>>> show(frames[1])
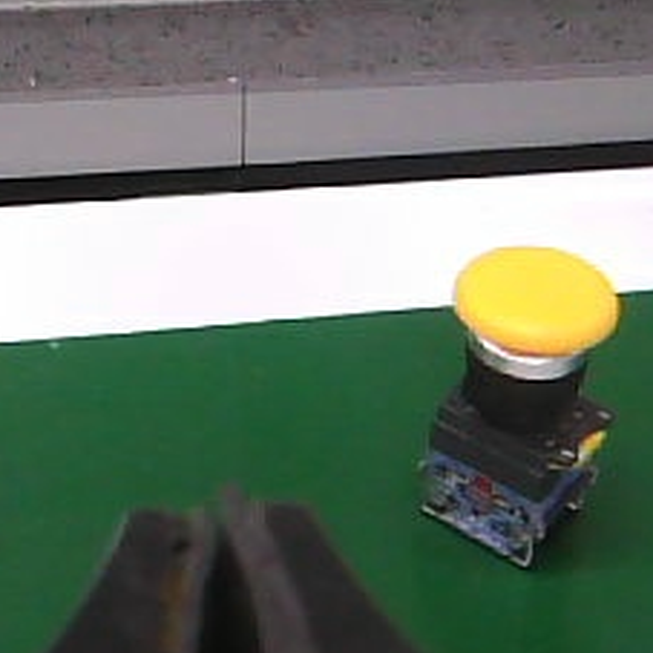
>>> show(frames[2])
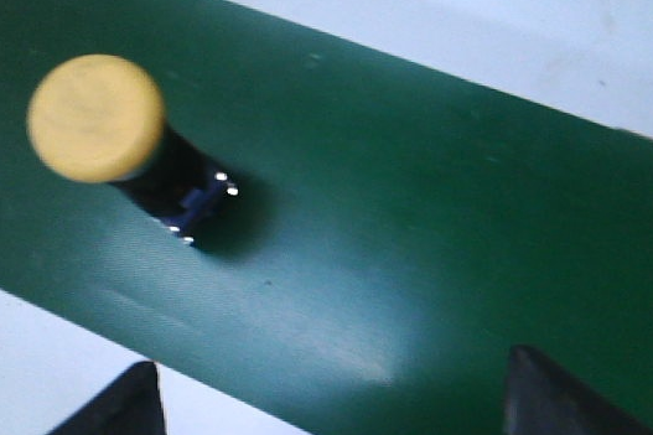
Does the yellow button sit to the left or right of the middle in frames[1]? right
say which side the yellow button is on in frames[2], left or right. left
